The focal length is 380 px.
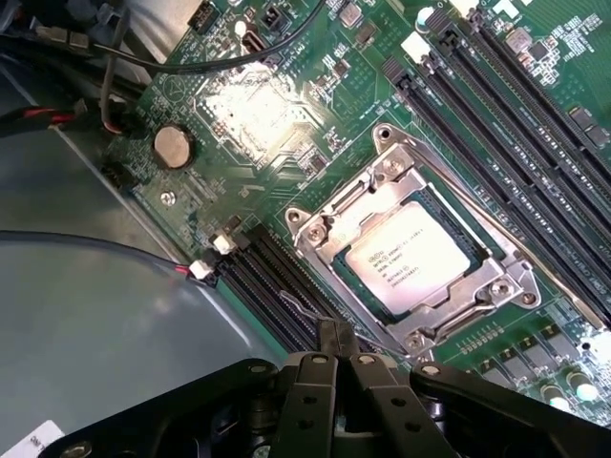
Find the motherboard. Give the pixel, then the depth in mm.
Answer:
[181,85], 180 mm

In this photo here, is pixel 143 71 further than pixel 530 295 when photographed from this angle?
Yes

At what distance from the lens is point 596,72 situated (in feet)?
0.439

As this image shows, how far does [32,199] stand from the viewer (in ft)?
0.524

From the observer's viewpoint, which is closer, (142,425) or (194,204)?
(142,425)

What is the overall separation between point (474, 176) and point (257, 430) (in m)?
0.123

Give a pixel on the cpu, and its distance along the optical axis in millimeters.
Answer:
(421, 260), 162 millimeters

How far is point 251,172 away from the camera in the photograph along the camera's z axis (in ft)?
0.596

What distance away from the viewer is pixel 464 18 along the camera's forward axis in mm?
127

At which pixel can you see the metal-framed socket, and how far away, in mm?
(314, 230), 176 mm

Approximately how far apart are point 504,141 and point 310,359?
11.1 cm

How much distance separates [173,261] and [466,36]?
164mm

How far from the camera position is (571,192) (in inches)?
5.62

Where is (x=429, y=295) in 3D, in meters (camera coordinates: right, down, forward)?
(0.055, 0.027, 0.166)

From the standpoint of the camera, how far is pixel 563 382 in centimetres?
16.6

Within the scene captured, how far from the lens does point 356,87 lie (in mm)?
158

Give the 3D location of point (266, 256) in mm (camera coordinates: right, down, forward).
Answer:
(-19, 12, 191)

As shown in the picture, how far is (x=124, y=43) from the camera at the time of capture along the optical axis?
200 mm

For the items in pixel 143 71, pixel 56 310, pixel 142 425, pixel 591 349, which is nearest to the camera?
pixel 142 425

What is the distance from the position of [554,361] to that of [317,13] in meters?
0.176
